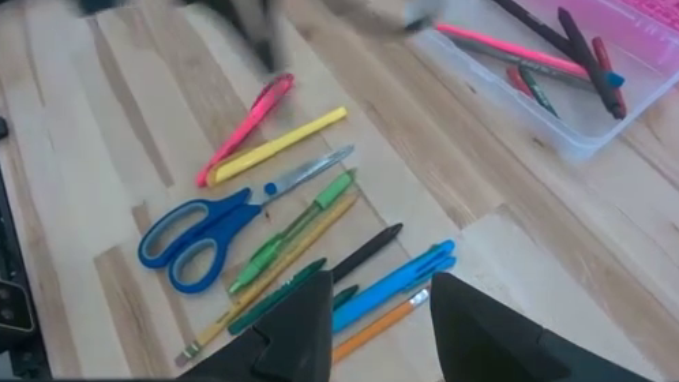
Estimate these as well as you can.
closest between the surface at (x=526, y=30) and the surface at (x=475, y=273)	The surface at (x=475, y=273).
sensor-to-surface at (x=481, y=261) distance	12.9 inches.
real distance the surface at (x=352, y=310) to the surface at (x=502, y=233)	5.1 inches.
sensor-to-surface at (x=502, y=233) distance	13.3 inches.
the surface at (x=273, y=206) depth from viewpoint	14.6 inches.
